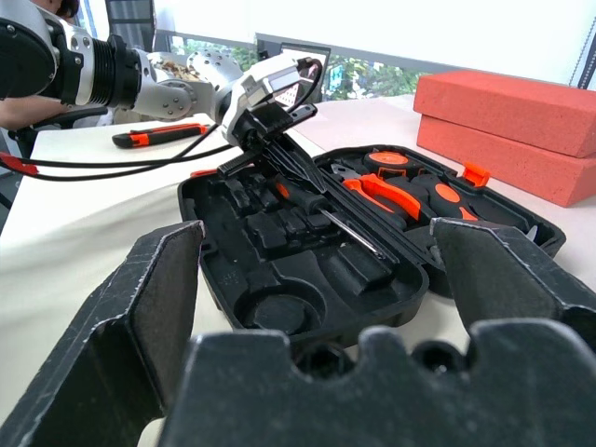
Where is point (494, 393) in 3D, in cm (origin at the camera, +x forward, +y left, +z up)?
(4.1, -2.3, -2.0)

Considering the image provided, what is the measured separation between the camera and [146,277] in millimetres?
64

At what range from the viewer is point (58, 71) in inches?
11.27

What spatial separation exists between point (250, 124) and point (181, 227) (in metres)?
0.27

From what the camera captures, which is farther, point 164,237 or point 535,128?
point 535,128

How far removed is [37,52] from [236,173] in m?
0.19

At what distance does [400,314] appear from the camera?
0.24m

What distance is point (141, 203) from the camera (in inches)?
15.38

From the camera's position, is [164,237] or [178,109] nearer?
[164,237]

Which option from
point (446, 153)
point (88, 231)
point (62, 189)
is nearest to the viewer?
point (88, 231)

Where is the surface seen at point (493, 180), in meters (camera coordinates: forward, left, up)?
(0.459, -0.251, 0.051)

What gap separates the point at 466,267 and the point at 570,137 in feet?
1.32

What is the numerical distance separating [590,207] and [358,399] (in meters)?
0.52

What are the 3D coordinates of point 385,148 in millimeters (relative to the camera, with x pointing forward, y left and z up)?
(468, -117, 93)

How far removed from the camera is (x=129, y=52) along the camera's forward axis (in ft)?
1.04

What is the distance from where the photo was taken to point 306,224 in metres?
0.33

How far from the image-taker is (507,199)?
0.35 metres

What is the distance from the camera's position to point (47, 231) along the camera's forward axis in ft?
1.12

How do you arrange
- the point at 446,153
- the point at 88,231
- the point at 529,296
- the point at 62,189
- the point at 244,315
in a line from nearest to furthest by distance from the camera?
the point at 529,296 < the point at 244,315 < the point at 88,231 < the point at 62,189 < the point at 446,153

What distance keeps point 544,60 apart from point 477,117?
1.221 feet

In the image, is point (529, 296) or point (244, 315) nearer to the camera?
point (529, 296)

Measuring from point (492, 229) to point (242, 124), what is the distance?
29.9cm

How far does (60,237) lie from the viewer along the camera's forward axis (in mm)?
333
